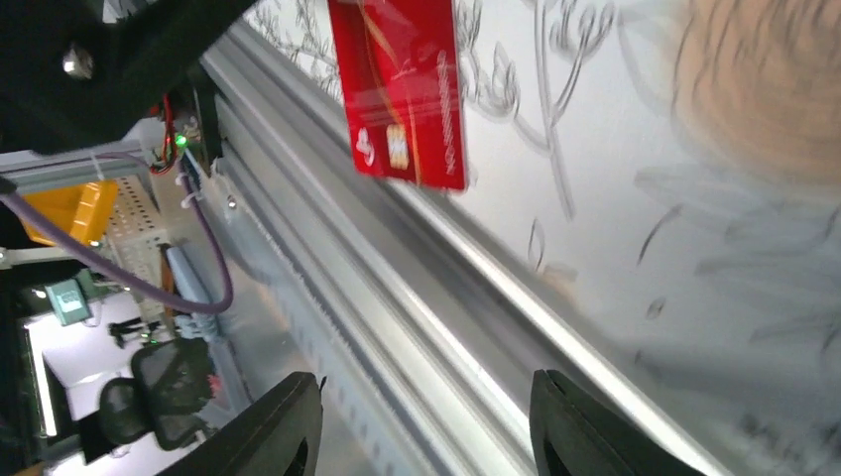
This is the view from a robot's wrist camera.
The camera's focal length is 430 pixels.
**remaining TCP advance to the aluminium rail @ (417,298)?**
4.5 cm

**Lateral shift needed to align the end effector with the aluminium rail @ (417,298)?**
0.5 cm left

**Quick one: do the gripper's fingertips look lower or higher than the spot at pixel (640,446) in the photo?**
higher

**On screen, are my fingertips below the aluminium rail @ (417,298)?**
yes

